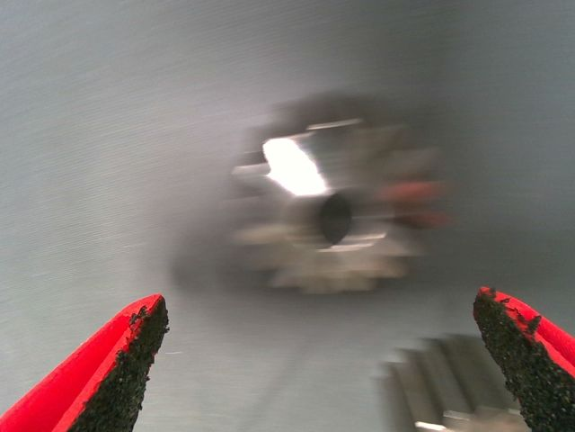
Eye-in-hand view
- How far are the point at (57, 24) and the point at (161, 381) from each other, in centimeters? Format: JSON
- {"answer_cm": 12.4}
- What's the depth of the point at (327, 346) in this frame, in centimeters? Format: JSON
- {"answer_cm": 13.3}
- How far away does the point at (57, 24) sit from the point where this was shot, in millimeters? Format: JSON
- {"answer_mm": 79}
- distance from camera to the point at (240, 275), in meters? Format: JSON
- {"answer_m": 0.114}
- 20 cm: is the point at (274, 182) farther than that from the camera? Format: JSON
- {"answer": false}
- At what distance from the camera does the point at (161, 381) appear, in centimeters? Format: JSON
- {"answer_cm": 13.6}
